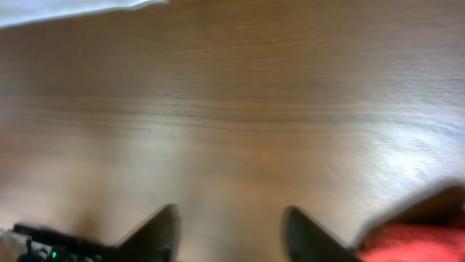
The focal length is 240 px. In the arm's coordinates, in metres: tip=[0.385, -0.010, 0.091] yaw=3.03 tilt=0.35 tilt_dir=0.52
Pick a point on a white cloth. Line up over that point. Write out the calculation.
White cloth: at (15, 15)
Going straight down, the gripper lands at: (270, 99)
Error right in the picture ≈ -0.220 m
Error up in the picture ≈ 0.044 m
Picture right, in the arm's axes = (cos(yaw), sin(yaw)) = (cos(3.03), sin(3.03)) = (-0.994, 0.111)
Picture up, in the arm's axes = (-sin(yaw), cos(yaw)) = (-0.111, -0.994)
Move = error right × picture right + error up × picture up = -0.220 × (-0.994, 0.111) + 0.044 × (-0.111, -0.994) = (0.214, -0.068) m
New position = tip + move = (0.385, -0.010) + (0.214, -0.068) = (0.599, -0.078) m
Distance to move = √(0.214² + (-0.068)²) = 0.225 m
Lined up before the move (within 0.02 m)? 0.225 ≥ 0.02, so no
